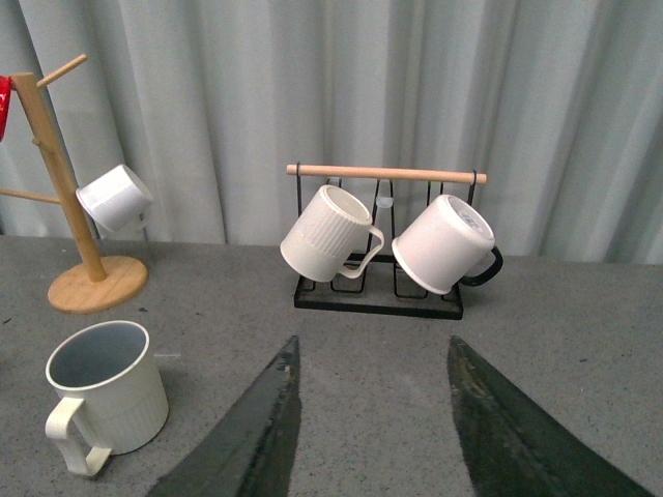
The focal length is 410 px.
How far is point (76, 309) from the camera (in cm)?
54.9
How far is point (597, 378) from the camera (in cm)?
45.4
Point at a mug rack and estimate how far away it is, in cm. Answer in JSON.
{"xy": [383, 290], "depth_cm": 59.3}
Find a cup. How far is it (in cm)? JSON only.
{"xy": [95, 401], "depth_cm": 32.8}
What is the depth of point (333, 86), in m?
0.598
